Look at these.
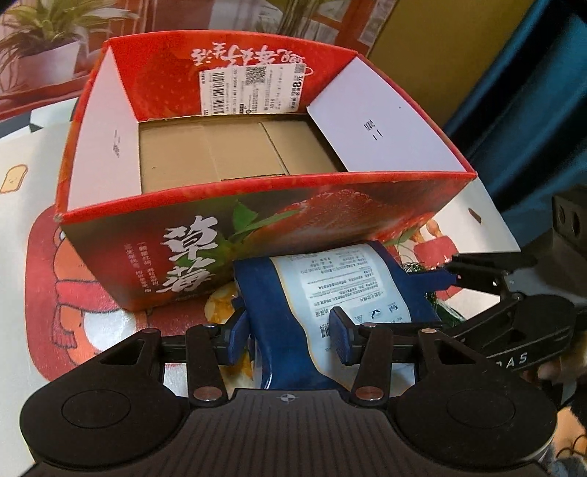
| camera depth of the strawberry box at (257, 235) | 148 millimetres. |
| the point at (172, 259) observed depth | 135 millimetres. |
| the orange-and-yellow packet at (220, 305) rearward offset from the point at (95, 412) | 133 millimetres. |
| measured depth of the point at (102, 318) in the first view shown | 170 millimetres. |
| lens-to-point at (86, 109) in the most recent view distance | 113 millimetres. |
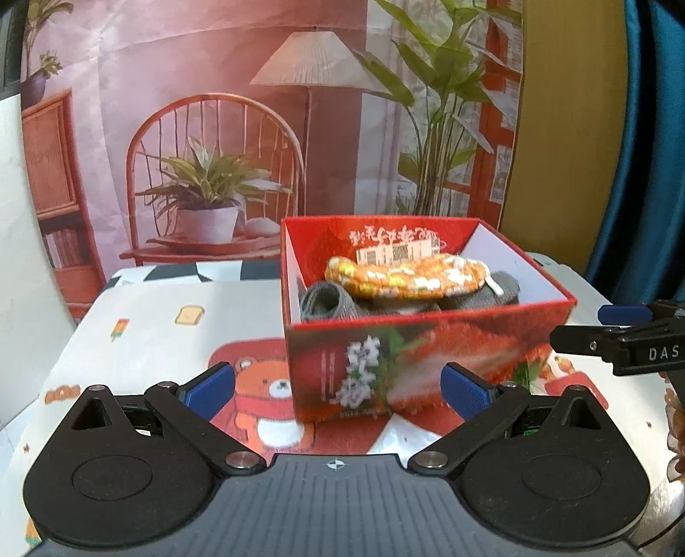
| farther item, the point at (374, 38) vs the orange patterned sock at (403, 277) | The point at (374, 38). |
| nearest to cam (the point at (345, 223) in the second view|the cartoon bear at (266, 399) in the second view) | The cartoon bear at (266, 399) in the second view. |
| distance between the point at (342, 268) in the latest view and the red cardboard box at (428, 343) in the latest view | 109 millimetres. |
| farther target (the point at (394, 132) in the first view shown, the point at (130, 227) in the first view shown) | The point at (394, 132) in the first view shown. |
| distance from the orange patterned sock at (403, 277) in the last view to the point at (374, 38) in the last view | 496 millimetres. |
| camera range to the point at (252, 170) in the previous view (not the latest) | 283 millimetres. |
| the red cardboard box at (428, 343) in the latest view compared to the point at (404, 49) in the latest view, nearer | The red cardboard box at (428, 343) in the latest view. |
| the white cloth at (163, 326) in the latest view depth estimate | 400 millimetres. |
